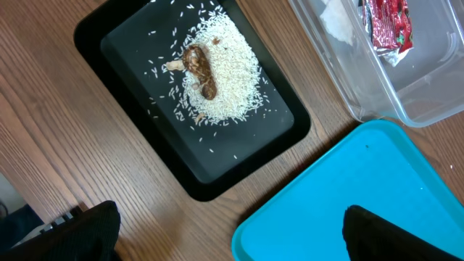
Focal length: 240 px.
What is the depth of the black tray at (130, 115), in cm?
32.6
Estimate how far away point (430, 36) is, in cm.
31.8
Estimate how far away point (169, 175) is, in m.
0.342
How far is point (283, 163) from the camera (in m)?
0.345
